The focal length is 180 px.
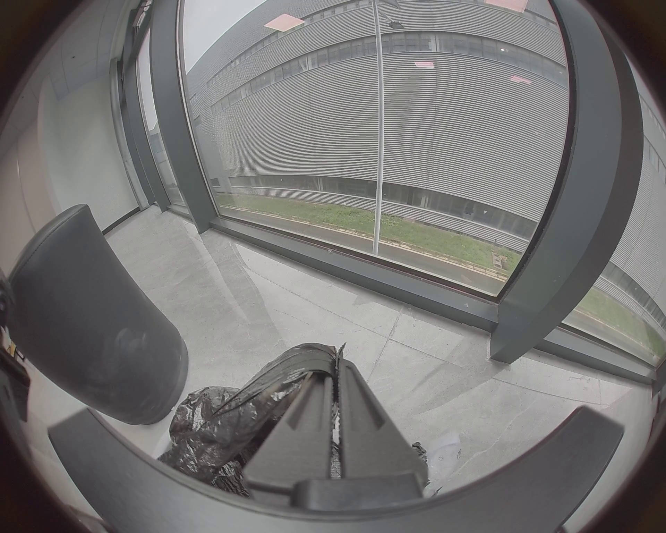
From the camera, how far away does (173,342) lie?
318mm

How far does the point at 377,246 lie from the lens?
19.85 inches

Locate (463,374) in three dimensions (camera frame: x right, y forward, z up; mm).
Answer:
(285, 304, -232)

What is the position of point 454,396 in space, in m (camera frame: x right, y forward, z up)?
(0.250, 0.274, -0.263)

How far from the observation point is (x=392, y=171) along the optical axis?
0.356 m

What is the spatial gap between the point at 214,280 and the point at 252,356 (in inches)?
14.53

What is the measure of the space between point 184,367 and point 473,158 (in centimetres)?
77.5

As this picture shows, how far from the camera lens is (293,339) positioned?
1.361 feet

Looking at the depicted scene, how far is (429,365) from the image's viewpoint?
0.333m

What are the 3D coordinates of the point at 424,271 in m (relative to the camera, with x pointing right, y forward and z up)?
(0.253, 0.465, -0.011)

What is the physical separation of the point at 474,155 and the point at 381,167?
19.4 centimetres

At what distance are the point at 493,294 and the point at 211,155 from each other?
1.191 meters

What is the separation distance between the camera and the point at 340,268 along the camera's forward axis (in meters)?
0.537

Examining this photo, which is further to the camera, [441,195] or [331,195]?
[331,195]

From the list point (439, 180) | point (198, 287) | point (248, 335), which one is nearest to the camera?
point (439, 180)

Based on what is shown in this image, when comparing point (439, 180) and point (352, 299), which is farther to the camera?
point (352, 299)

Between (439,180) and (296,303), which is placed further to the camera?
(296,303)

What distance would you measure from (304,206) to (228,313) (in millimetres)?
408

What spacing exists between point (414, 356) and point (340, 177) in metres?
0.465

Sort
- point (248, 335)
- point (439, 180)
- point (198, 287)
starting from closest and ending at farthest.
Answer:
point (439, 180) < point (248, 335) < point (198, 287)

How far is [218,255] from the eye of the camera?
0.723 meters

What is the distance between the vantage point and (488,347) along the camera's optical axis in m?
0.332

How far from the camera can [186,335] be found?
16.60 inches
